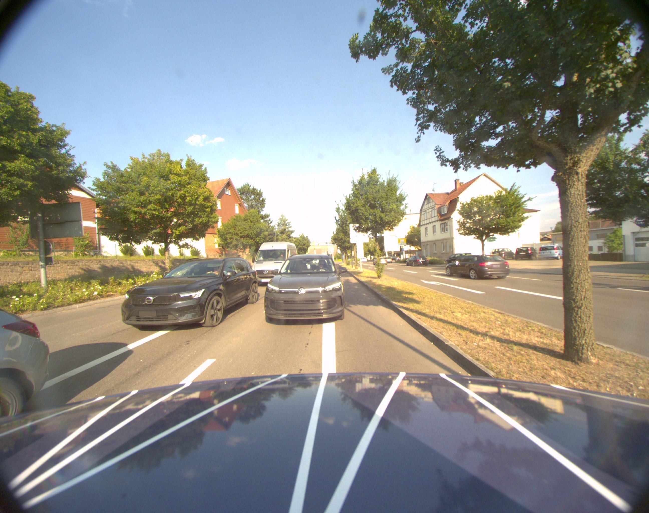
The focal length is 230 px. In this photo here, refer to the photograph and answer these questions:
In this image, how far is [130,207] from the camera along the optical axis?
12.7 m

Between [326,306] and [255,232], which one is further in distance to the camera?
[255,232]

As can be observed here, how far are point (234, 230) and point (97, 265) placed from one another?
1117 cm

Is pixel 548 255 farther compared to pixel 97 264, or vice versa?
pixel 548 255

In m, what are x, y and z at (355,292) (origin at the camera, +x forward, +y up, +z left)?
(10.53, -1.52, -1.38)

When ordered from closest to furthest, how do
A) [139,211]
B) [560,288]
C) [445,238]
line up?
[560,288]
[139,211]
[445,238]

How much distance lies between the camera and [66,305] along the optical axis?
7.94 m

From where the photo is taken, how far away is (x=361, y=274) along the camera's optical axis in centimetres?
1876

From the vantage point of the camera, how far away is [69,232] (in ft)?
30.5

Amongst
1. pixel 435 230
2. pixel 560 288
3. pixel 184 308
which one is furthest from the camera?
pixel 435 230

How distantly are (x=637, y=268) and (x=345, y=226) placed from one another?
67.4ft

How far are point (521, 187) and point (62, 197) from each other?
30.5 metres

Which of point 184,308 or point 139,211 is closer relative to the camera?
point 184,308

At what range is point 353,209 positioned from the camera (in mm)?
11954

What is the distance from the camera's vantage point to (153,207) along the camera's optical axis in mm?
12858

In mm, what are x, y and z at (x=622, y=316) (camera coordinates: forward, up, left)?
(5562, -1392, -7230)

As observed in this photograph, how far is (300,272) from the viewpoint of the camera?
722cm

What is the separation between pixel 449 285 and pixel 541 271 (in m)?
10.3

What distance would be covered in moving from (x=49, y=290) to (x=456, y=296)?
15984 millimetres

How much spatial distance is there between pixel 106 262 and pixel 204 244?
13598mm

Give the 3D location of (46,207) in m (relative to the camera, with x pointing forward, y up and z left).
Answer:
(9.16, 2.06, 11.23)

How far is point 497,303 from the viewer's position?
7.19 m

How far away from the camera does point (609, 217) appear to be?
11.9 metres
